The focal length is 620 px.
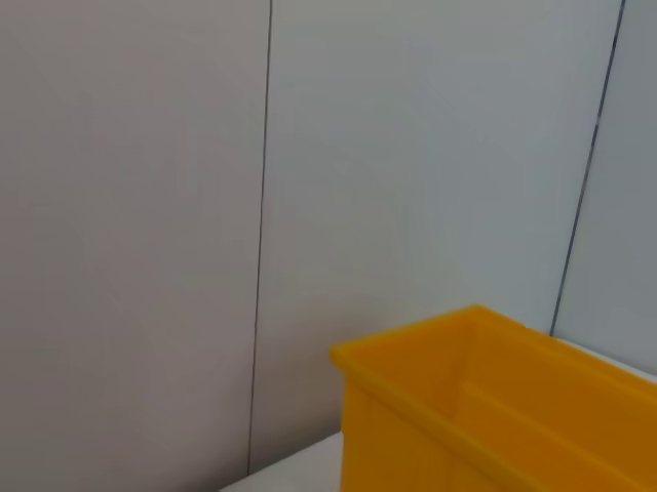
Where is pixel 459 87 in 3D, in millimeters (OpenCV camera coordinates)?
(105, -124, 483)

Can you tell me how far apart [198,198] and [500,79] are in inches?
10.97

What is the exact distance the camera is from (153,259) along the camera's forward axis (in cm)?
36.6

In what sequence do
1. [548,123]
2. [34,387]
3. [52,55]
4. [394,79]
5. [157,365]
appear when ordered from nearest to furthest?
[52,55] < [34,387] < [157,365] < [394,79] < [548,123]

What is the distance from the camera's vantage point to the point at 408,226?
1.635 ft

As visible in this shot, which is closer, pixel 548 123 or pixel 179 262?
pixel 179 262

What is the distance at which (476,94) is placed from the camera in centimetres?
49.8

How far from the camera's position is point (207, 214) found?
38.0 centimetres

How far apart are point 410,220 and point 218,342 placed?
7.19 inches

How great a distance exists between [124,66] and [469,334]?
0.285m

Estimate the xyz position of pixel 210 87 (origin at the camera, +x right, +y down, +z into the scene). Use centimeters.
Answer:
(-6.3, -9.1, 35.4)

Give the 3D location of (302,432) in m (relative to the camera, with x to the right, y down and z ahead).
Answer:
(-0.016, 0.146, 0.498)

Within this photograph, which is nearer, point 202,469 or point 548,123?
point 202,469

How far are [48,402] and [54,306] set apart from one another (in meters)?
0.057

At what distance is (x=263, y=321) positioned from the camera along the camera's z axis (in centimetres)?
43.6

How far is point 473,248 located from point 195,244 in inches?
11.02

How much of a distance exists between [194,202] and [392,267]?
0.192 m

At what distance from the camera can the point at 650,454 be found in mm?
361

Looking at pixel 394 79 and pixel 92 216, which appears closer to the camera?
pixel 92 216

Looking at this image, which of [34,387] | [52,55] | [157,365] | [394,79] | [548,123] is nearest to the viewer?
[52,55]

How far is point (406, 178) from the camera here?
0.479 m

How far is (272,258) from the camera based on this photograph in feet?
1.389

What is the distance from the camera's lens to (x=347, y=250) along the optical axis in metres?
0.465
